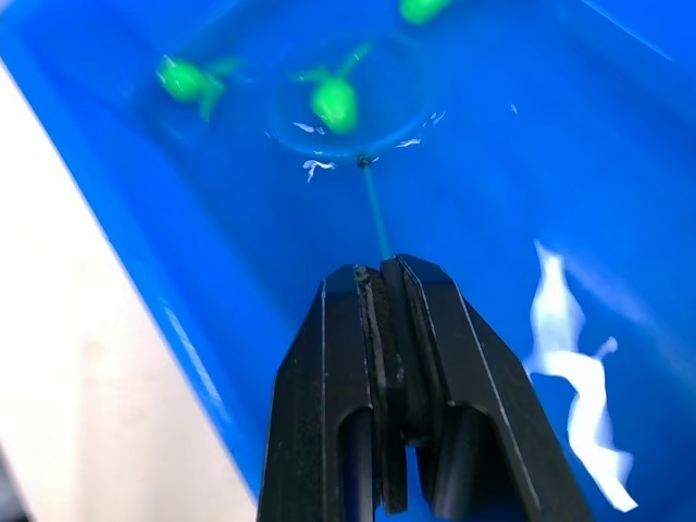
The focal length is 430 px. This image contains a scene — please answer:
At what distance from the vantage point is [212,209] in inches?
6.92

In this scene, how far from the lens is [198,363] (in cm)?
10.1

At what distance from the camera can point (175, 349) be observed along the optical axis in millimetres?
104

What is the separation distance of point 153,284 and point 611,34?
192 millimetres

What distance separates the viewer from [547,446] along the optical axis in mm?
54

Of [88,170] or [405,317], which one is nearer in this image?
[405,317]

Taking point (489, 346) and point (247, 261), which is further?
point (247, 261)

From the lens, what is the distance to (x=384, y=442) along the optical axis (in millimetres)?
61

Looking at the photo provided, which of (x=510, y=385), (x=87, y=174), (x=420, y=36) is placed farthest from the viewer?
(x=420, y=36)

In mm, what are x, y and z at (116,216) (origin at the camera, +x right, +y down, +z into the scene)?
(-66, -12, 121)

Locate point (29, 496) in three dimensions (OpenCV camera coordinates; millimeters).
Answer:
(-146, 110, 194)

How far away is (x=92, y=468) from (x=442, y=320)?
0.649 ft

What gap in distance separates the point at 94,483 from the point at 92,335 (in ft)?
0.22

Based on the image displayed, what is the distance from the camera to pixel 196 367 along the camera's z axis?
10.1cm

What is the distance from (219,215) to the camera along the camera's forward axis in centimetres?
17.4

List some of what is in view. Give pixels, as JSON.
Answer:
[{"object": "net", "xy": [392, 109]}]

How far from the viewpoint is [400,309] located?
0.07 meters
